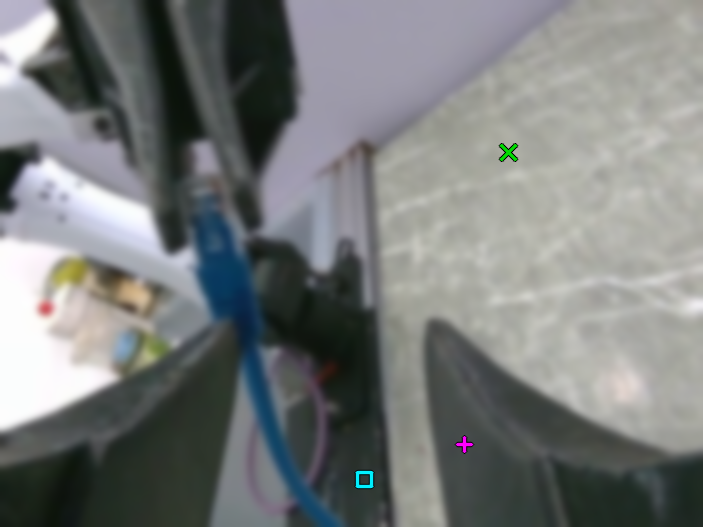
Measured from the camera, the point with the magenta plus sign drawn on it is 9.5 centimeters away.
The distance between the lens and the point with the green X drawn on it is 59.0 centimeters.
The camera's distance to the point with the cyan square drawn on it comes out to 51.9 centimeters.
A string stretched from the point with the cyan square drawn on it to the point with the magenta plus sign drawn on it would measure 45.3 centimeters.
